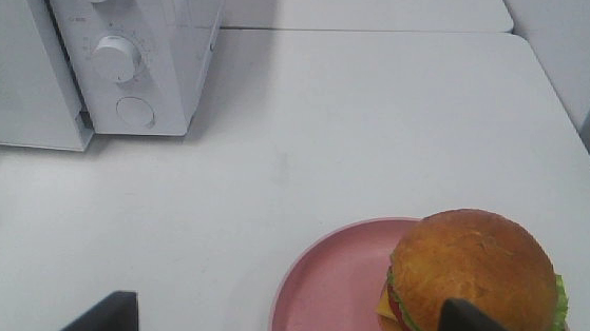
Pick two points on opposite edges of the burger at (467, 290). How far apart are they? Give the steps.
Real size ≈ 11.5 cm
Opposite edges: (378, 313), (553, 268)
Size in pixels = sqrt((553 - 378)^2 + (313 - 268)^2) = 181 px
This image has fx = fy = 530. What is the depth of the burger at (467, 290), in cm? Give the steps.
Depth = focal length * real size / size in pixels = 530 * 11.5 / 181 = 33.7 cm
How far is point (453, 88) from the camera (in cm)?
61.6
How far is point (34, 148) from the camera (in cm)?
54.5
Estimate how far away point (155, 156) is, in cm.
53.3
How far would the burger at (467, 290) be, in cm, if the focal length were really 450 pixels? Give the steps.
Depth = focal length * real size / size in pixels = 450 * 11.5 / 181 = 28.6 cm
